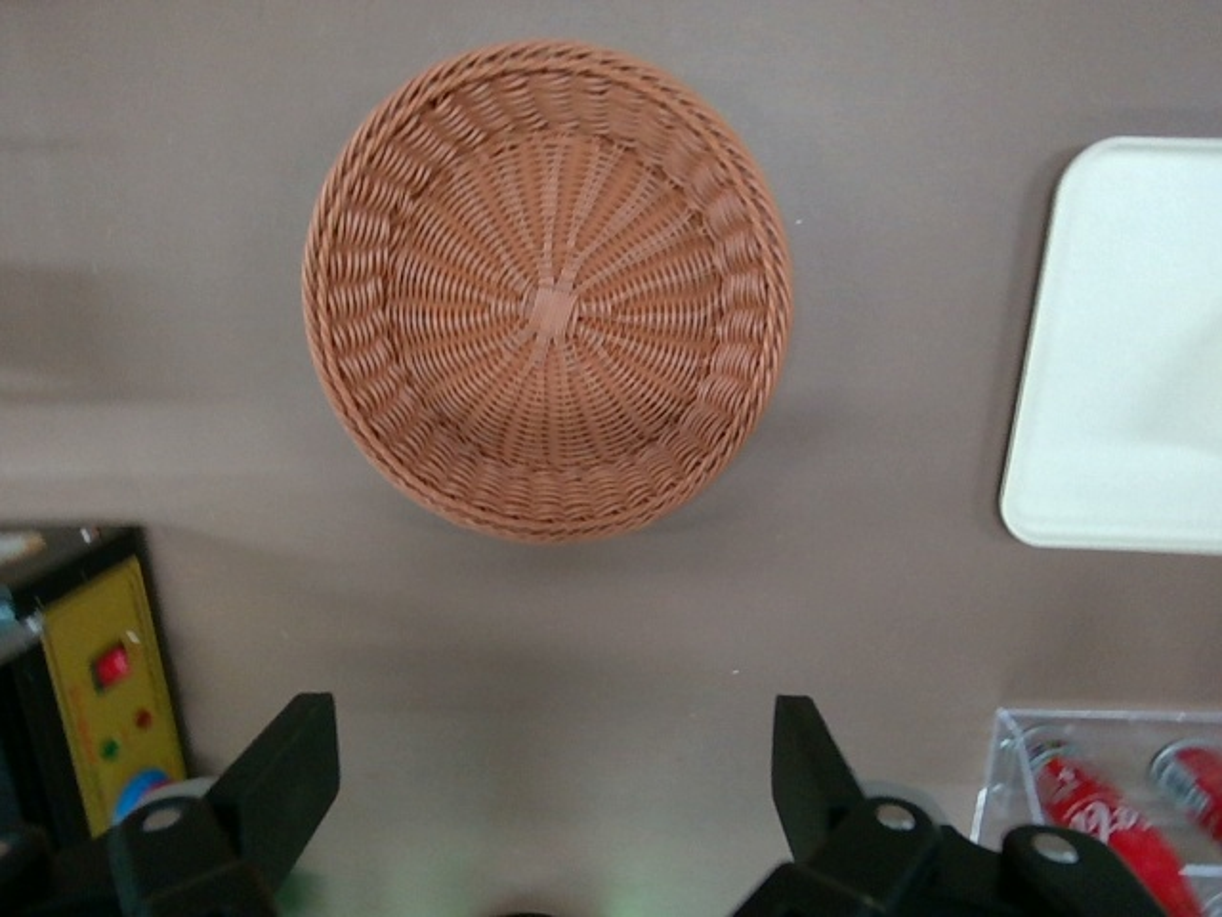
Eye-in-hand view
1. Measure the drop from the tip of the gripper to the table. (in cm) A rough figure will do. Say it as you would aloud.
Thirty-six centimetres.
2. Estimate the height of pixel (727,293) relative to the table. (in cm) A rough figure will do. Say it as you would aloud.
Two centimetres.
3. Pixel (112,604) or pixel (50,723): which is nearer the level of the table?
Pixel (112,604).
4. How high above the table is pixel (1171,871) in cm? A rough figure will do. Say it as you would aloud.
Thirteen centimetres.
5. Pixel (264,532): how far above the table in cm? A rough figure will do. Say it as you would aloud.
Zero centimetres.
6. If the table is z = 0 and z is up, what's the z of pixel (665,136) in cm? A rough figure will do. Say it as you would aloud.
Three centimetres.
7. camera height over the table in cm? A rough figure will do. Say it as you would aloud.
Fifty centimetres.
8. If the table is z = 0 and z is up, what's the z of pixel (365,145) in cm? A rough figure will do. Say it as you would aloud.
Five centimetres.
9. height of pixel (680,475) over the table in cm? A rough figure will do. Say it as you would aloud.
Five centimetres.
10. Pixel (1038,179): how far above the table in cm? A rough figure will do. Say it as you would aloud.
Zero centimetres.
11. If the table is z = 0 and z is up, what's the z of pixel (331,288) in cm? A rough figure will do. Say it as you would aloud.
Five centimetres.
